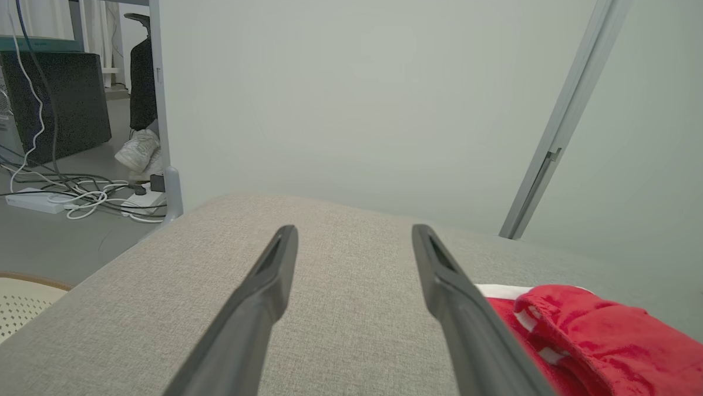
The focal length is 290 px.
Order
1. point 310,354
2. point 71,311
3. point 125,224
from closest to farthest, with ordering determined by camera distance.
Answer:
point 310,354 < point 71,311 < point 125,224

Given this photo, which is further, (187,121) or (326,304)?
(187,121)

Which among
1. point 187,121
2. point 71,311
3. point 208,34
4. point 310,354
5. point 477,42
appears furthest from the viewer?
point 187,121

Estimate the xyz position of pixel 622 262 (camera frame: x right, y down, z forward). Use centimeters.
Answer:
(77.9, 18.6, 76.9)

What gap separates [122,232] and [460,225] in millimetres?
1090

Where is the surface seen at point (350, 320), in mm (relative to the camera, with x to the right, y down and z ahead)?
(0, 112, 259)

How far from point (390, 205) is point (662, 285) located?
22.22 inches

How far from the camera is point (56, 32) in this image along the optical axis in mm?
1432

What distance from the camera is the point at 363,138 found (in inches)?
29.75

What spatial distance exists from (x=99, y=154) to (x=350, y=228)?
175.3 cm

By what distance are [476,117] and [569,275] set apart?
430mm

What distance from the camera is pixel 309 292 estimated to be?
0.285m

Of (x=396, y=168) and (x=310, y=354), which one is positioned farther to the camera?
(x=396, y=168)

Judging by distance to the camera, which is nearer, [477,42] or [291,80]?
[477,42]

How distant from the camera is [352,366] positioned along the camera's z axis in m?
0.218

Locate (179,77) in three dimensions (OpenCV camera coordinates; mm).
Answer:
(-448, -316, 774)

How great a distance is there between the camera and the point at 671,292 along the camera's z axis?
396 mm

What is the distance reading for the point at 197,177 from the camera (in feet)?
2.882

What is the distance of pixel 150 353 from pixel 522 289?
1.171 ft

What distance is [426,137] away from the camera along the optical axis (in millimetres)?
729

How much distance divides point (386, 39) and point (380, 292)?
0.591m

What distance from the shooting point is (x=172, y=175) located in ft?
2.913

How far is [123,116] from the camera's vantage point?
2.234 metres
